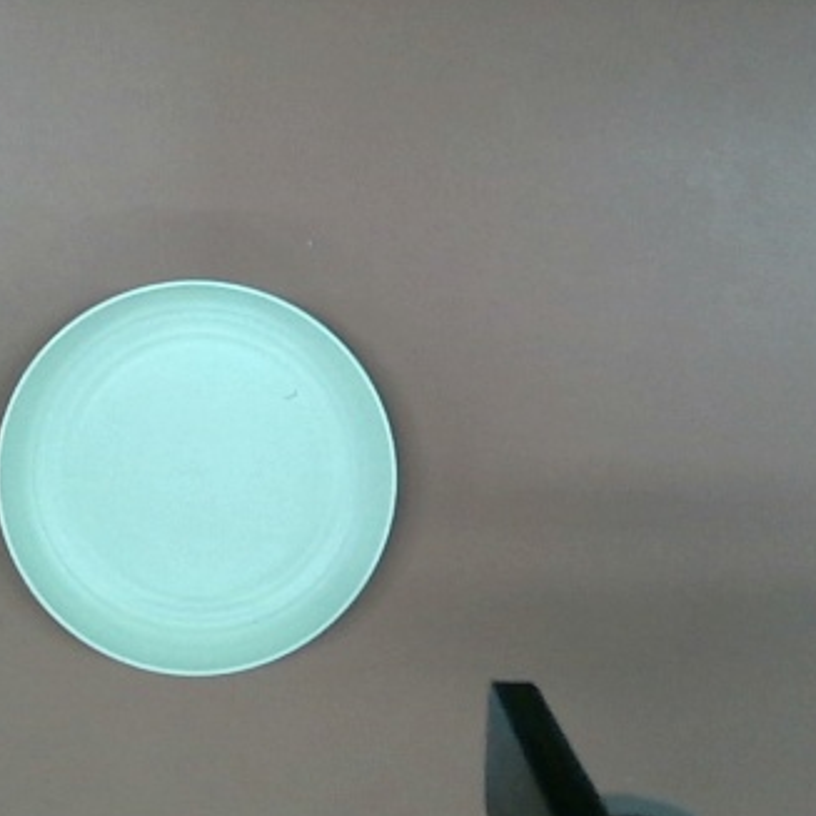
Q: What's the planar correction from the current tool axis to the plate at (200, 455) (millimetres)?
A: left by 29 mm; down by 48 mm
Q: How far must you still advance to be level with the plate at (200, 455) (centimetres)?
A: 39 cm
